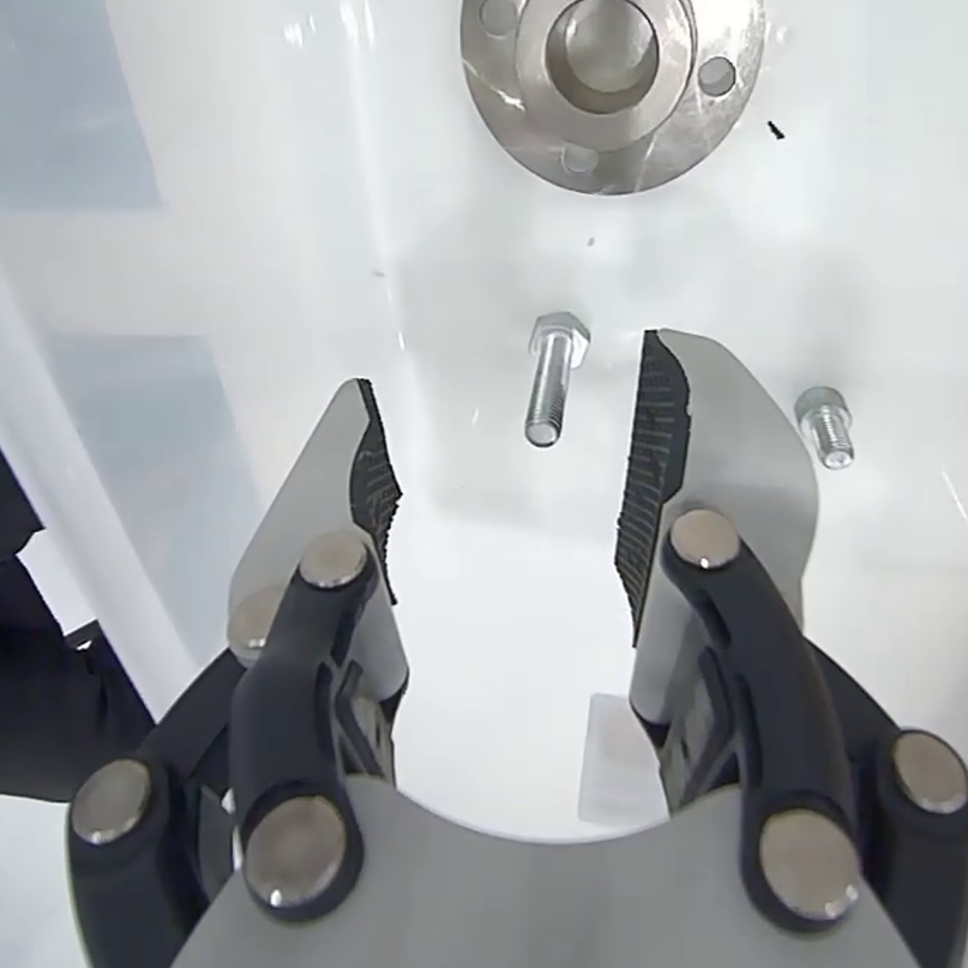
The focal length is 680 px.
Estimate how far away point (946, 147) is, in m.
0.133
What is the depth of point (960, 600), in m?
0.197
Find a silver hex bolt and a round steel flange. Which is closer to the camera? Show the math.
Silver hex bolt: pixel (553, 377), depth ≈ 16.0 cm
Round steel flange: pixel (606, 27), depth ≈ 11.1 cm
Comparison: 11.1 < 16.0
Answer: round steel flange
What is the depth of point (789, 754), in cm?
6.4
